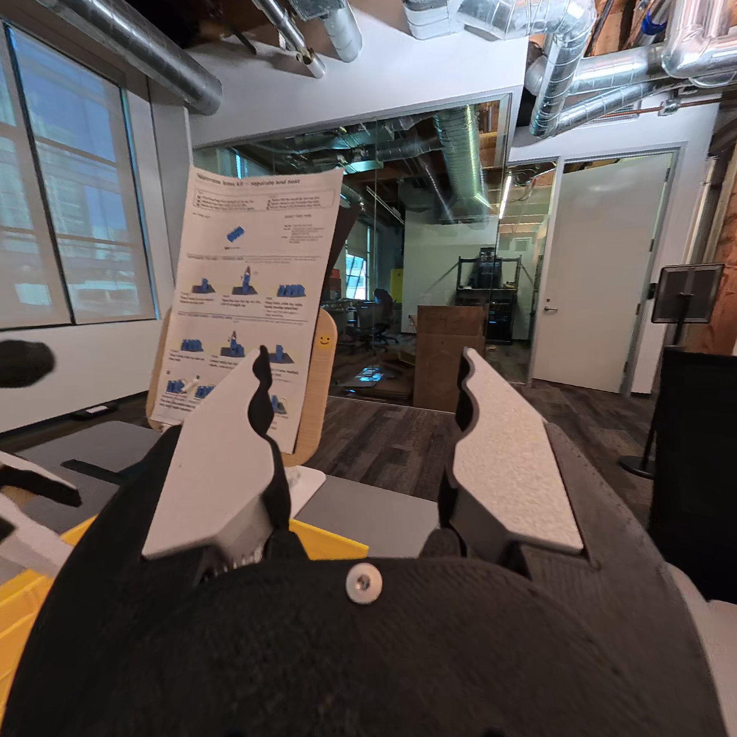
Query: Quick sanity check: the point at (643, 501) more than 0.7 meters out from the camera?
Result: yes
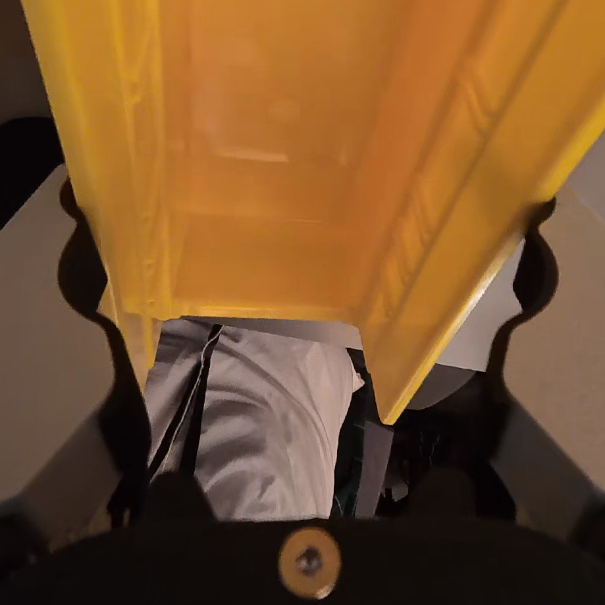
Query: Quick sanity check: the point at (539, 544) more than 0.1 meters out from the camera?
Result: no
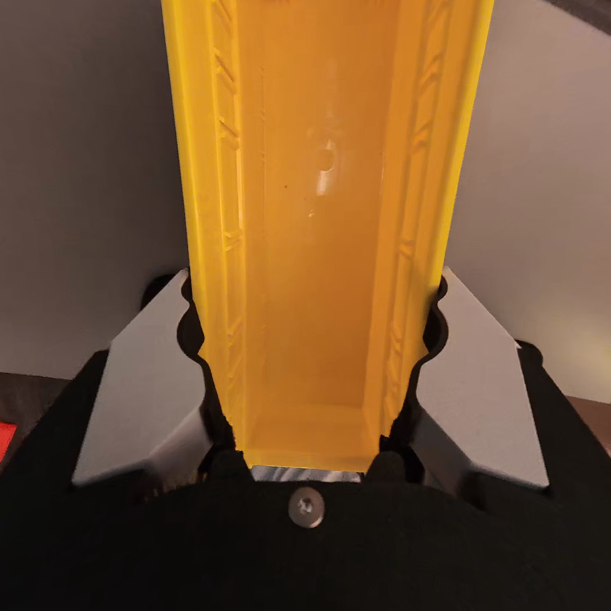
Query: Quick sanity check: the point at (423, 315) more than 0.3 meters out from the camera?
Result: no
